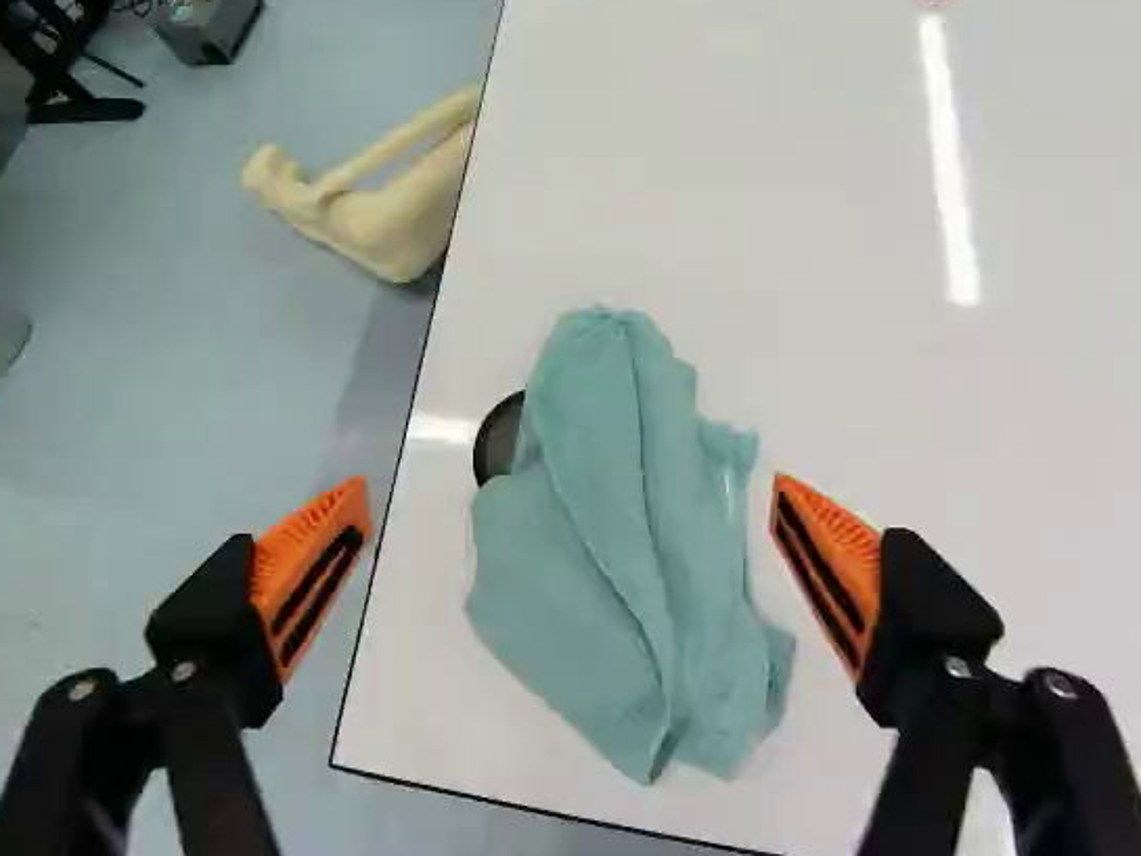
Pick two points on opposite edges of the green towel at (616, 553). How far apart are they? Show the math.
Real size ≈ 24.2 cm
Endpoints: (573, 313), (657, 776)
Size in the image = √((657 - 573)² + (776 - 313)²) = 471 px
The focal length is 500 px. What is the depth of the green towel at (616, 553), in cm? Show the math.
Depth = focal length × real size / size in the image = 500 × 24.2 / 471 = 25.7 cm
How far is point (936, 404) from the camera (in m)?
0.294
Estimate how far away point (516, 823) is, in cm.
84.7
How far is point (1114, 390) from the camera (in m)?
0.284
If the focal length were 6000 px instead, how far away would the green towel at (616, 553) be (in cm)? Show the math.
Depth = focal length × real size / size in the image = 6000 × 24.2 / 471 = 308.3 cm
